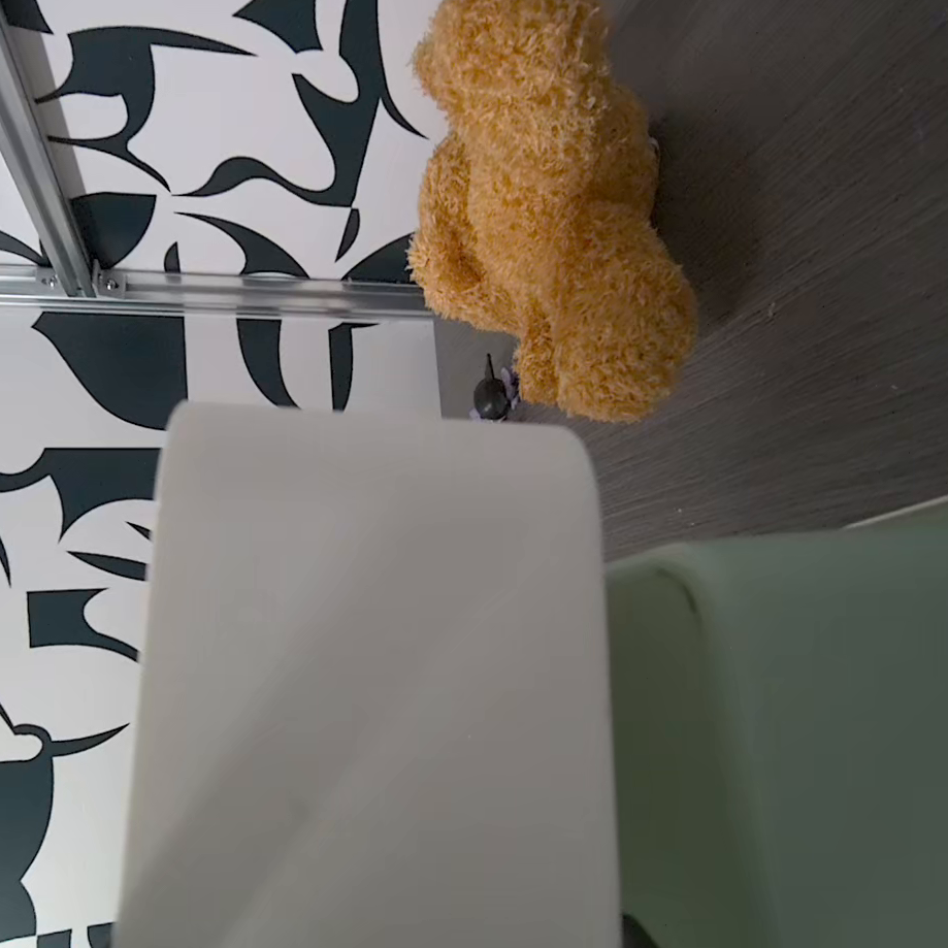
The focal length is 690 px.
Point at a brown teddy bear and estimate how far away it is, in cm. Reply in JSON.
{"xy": [537, 253], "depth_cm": 40.4}
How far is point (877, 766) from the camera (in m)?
0.107
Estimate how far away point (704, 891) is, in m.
0.110
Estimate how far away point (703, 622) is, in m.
0.109
